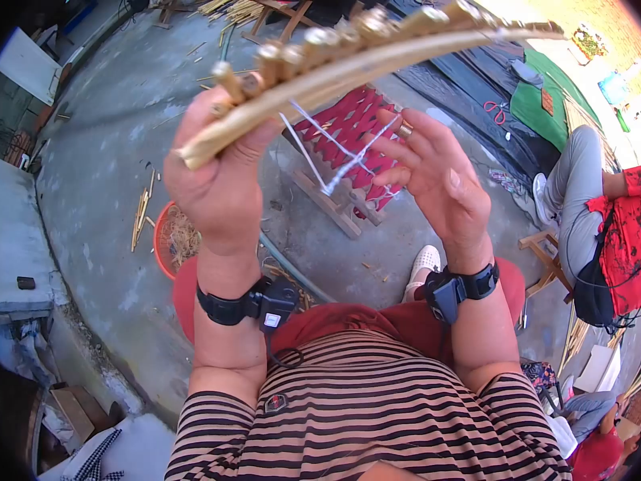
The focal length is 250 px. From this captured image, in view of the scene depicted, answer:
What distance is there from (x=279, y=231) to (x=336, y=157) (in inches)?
13.67

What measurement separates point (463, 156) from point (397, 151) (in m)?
0.07

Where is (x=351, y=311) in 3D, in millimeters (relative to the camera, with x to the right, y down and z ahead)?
(59, 135, 454)

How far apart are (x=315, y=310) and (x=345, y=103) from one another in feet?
1.44

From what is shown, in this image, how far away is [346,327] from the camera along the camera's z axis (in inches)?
17.14

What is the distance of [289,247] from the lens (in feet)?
2.46

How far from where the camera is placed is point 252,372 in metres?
0.27

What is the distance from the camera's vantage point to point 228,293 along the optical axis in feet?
0.67

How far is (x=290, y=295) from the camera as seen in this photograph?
0.22 meters

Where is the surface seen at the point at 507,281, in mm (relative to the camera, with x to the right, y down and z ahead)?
(278, 62, 287)

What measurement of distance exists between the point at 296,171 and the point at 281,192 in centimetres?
8.4

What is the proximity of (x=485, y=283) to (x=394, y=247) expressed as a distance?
1.763 ft

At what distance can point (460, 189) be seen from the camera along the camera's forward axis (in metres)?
0.17

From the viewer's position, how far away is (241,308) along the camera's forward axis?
0.22 meters

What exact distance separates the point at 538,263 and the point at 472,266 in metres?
0.95

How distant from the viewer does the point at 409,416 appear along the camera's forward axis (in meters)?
0.18

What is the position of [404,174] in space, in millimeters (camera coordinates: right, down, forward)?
(87, -69, 240)

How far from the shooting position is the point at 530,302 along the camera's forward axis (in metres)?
0.76
